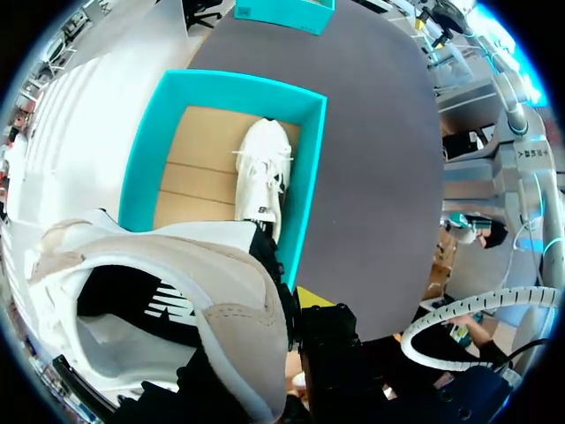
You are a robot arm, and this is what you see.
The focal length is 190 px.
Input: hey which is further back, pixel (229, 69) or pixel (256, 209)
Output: pixel (229, 69)
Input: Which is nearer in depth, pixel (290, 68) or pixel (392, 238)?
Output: pixel (290, 68)
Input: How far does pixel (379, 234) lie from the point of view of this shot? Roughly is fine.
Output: 47 centimeters
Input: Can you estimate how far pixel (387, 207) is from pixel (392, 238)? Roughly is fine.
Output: 10 centimeters
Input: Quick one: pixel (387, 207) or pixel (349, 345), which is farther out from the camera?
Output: pixel (387, 207)
